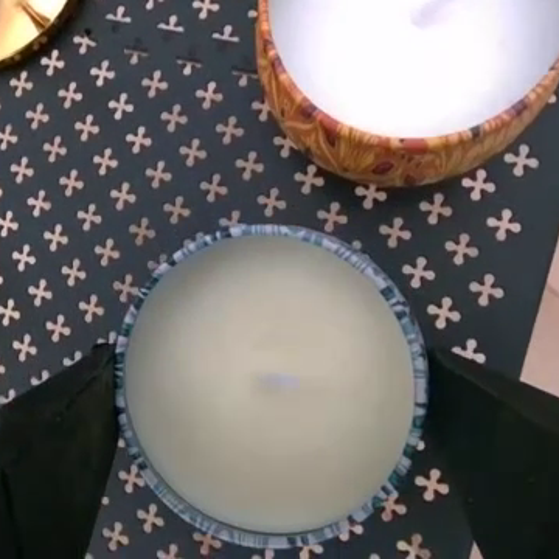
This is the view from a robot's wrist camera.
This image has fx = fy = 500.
Should the gripper move right or left so that it ends up farther from the patterned cup seen at (378, 157)?
Answer:
left
Is the candle seen at (413, 67) offset to the right relative to the end effector? (Y/N)
Answer:
Y
To bring the candle seen at (413, 67) over to the patterned cup seen at (378, 157), does the robot need to move it down or up in the image?
Answer:
down
